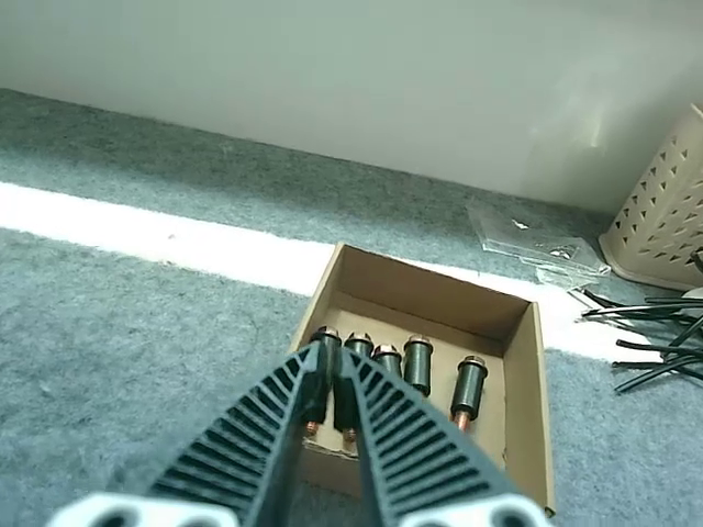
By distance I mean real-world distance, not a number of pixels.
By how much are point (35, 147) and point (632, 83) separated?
1.814 feet

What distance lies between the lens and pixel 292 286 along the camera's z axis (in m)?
0.384

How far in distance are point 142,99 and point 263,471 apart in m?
0.511

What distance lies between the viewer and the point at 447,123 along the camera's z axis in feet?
1.673

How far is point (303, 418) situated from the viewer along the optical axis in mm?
113

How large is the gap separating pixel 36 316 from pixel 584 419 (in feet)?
1.221

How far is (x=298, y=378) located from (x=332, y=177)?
0.414m

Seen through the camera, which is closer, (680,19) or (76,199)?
(76,199)

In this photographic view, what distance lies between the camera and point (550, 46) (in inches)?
17.92

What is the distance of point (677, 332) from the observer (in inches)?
17.32

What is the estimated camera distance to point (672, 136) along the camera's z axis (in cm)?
44.9

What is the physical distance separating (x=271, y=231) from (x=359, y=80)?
0.178 m

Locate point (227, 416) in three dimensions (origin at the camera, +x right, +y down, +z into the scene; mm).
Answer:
(-27, 30, 97)

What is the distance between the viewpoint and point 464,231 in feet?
1.608

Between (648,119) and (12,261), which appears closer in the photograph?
(12,261)

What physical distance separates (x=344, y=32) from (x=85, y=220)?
10.84 inches

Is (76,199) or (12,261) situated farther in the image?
(76,199)

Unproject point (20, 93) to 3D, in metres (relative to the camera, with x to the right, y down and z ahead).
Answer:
(-0.347, -0.172, 0.498)

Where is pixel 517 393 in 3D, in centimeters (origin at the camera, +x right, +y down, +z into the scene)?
(10.1, 8.5, 32.7)

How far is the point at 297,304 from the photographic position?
371 millimetres

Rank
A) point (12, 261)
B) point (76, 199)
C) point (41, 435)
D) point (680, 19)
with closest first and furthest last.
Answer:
point (41, 435) → point (12, 261) → point (76, 199) → point (680, 19)

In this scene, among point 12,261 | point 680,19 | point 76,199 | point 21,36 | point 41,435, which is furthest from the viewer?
point 21,36

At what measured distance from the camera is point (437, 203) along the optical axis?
0.516 meters
